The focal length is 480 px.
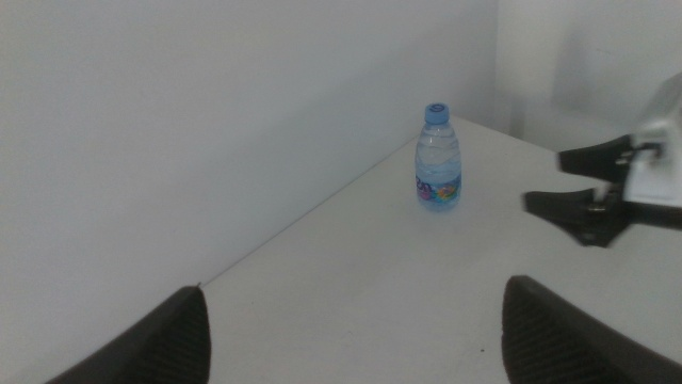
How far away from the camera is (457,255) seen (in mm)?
645

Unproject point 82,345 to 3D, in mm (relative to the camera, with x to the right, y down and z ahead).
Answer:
(-320, 183, 588)

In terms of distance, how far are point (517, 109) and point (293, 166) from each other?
530mm

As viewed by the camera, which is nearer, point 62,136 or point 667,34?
point 62,136

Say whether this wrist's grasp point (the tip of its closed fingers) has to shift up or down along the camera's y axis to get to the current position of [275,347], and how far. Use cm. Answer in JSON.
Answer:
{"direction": "down", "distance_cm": 15.9}

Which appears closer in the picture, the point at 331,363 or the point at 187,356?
the point at 187,356

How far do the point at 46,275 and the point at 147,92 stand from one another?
0.225m

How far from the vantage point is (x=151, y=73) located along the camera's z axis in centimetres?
49.7

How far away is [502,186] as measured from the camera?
2.384 feet

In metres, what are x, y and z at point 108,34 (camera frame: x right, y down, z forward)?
(-0.223, -0.149, 0.453)

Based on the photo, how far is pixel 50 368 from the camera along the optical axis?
1.875ft

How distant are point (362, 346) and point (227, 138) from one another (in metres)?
0.301

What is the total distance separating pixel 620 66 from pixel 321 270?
577mm

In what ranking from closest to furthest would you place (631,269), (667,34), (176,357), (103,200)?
(176,357), (103,200), (631,269), (667,34)

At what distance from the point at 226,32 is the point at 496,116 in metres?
0.673

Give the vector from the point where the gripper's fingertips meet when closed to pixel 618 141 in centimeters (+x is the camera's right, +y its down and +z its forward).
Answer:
(25.1, -7.8, 33.5)

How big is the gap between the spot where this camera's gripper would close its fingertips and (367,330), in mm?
489

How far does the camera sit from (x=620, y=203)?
395 millimetres

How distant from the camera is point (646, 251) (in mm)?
593

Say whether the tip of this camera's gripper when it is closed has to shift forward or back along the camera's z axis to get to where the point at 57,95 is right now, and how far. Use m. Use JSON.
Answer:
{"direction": "forward", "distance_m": 0.328}

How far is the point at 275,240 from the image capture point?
74.0 centimetres

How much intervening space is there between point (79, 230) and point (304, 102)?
313 mm

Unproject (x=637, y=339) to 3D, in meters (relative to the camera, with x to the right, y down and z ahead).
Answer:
(0.309, 0.154, 0.513)

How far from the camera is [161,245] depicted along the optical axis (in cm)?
60.3

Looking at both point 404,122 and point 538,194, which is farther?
point 404,122

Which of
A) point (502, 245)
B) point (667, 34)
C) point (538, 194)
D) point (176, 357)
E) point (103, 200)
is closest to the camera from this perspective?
point (176, 357)

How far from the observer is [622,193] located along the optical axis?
15.62 inches
